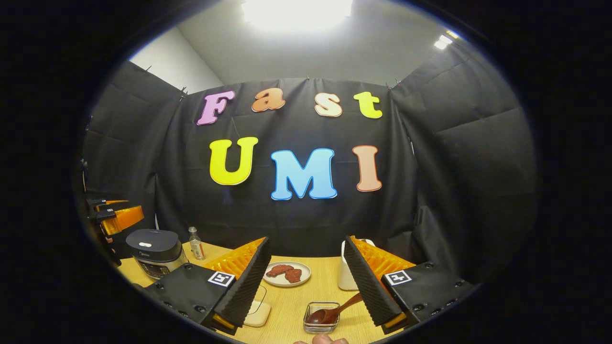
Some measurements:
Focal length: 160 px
1. what depth is pixel x=203, y=123 at
Use cm. No need to be exact.
79 cm or so.
2. Which one is more in the foreground, pixel x=230, y=245 or pixel x=339, y=100?
Pixel x=230, y=245 is closer to the camera.
3. Quick one: depth of pixel x=272, y=112, in cm? No need to be exact.
Close to 85 cm.
4. How far from the camera would you say pixel x=311, y=181 is, in cm? No need to be exact.
Depth: 80 cm.
5. 100 cm: is pixel x=248, y=235 farther than that from the camera? Reply YES or NO.
NO
6. Please tell me the depth of pixel x=400, y=237 as seen from the camera. Use cm. No need to be exact.
The camera is 72 cm from pixel x=400, y=237.
7. How far from pixel x=311, y=181 is pixel x=230, y=245, in cm? No need to be exact.
About 63 cm apart.
